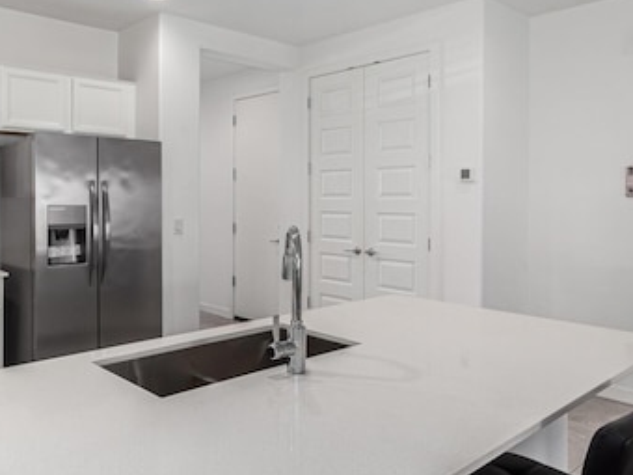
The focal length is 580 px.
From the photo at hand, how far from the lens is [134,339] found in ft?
12.0

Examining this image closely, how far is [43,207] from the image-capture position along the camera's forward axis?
10.4ft

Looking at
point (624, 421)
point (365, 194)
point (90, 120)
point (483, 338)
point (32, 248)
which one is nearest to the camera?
point (624, 421)

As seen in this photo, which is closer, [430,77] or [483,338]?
[483,338]

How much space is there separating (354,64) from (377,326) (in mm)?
2953

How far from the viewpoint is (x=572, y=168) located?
4195mm

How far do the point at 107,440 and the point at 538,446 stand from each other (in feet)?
4.90

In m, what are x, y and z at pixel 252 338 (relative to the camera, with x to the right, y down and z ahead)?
(-0.23, 0.34, 2.01)

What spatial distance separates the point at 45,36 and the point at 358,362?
3.53 meters

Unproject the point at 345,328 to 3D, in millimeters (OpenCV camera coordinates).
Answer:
(92, 317, 2108)

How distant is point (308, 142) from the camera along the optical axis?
5.01m

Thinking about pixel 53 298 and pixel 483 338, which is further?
pixel 53 298

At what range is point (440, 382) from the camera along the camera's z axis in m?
1.57

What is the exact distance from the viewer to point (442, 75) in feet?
13.3

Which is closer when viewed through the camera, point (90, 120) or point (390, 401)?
point (390, 401)

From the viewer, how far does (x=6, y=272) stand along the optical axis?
3359 mm

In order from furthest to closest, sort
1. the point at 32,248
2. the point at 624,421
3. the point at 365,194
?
the point at 365,194, the point at 32,248, the point at 624,421

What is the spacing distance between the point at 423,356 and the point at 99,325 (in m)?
2.34

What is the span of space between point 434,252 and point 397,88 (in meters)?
1.23

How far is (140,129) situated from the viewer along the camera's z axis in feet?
13.4

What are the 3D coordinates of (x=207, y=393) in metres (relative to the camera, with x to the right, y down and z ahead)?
(-0.27, 0.37, 1.41)

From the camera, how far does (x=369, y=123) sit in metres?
4.53

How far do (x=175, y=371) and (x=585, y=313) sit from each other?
10.8ft
